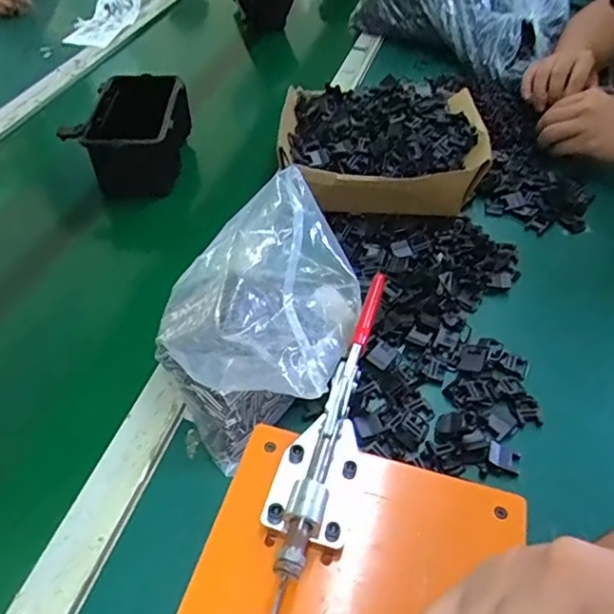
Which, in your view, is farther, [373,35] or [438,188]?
[373,35]

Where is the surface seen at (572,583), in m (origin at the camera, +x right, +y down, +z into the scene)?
(0.064, 0.066, 0.132)

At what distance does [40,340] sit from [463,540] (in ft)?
2.368

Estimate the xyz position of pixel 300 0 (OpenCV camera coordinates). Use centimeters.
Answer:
(-1.3, -64.9, 116.9)

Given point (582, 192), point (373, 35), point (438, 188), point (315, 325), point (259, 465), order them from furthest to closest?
point (373, 35) > point (582, 192) > point (438, 188) > point (315, 325) > point (259, 465)

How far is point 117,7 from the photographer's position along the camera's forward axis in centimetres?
101.8

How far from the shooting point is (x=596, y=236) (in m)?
0.634

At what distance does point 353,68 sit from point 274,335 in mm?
631

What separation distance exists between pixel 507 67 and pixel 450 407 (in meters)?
0.561

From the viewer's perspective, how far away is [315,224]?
430mm

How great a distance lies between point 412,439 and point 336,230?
10.13 inches

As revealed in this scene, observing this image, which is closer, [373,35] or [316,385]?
[316,385]

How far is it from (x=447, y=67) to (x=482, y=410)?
1.932 feet

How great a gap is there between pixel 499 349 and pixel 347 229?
20.6 cm

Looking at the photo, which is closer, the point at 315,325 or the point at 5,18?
the point at 315,325

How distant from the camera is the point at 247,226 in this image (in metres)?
0.410

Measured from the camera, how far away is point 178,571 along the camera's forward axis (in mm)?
383

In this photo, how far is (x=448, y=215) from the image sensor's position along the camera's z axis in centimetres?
61.5

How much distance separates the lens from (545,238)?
2.098 ft

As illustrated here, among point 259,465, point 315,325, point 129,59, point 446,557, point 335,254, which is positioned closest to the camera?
point 446,557

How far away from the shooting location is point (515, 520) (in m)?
0.332

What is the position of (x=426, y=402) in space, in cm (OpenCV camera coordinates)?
(10.2, 8.2, 47.4)

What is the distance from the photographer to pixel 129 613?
362 mm
